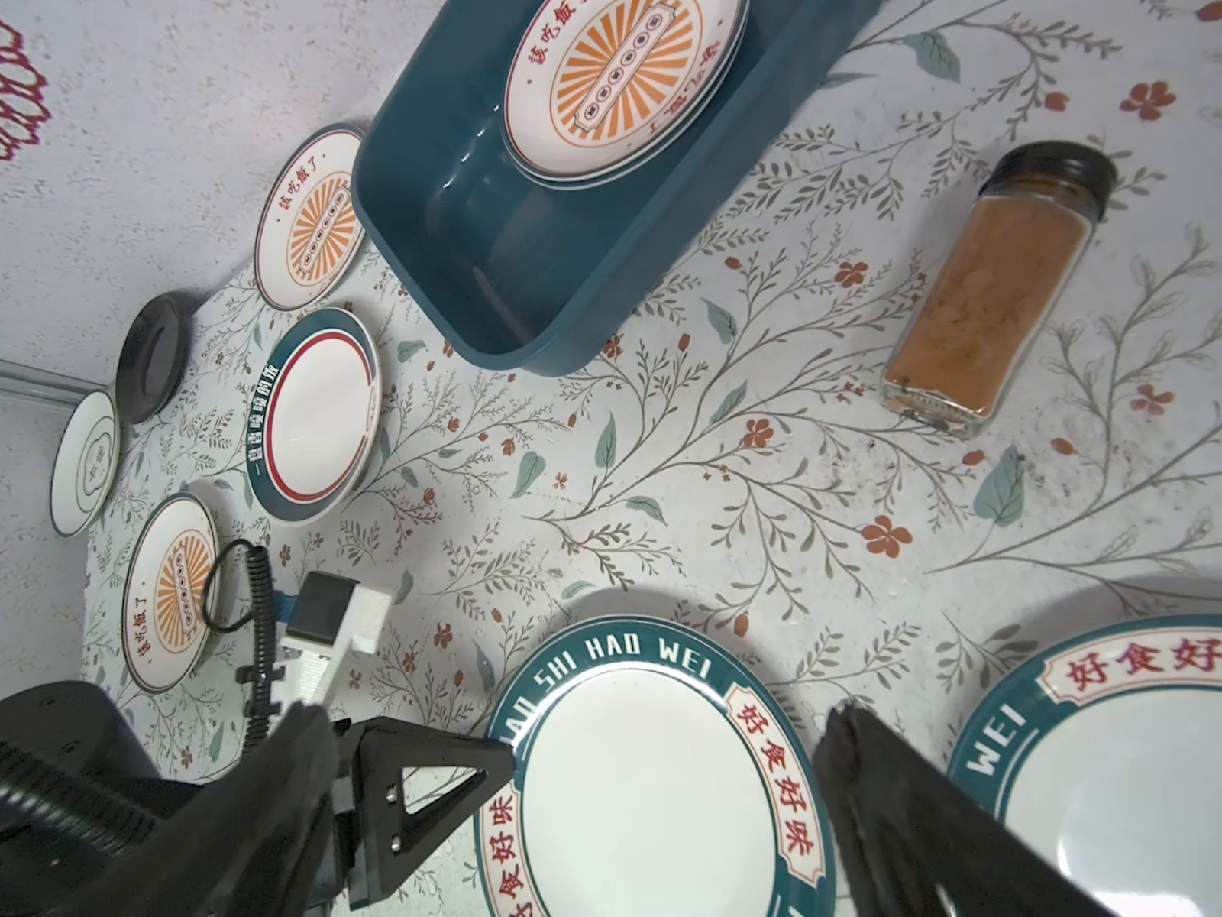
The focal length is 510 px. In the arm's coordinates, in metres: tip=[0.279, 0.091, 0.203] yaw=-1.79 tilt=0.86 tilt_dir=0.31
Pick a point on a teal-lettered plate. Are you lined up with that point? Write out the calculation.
Teal-lettered plate: at (656, 810)
Going straight down, the gripper lands at: (777, 638)
Error right in the picture ~ -0.068 m
Error up in the picture ~ -0.082 m
Picture right, in the arm's axes = (cos(yaw), sin(yaw)) = (cos(-1.79), sin(-1.79)) = (-0.217, -0.976)
Picture up, in the arm's axes = (-sin(yaw), cos(yaw)) = (0.976, -0.217)
Move = error right * picture right + error up * picture up = -0.068 * (-0.217, -0.976) + (-0.082) * (0.976, -0.217) = (-0.065, 0.084) m
Goal = tip + move = (0.279, 0.091) + (-0.065, 0.084) = (0.214, 0.175) m
Length of the move = sqrt((-0.065)**2 + 0.084**2) = 0.106 m
Lined up (within 0.02 m)? 0.106 >= 0.02, so no
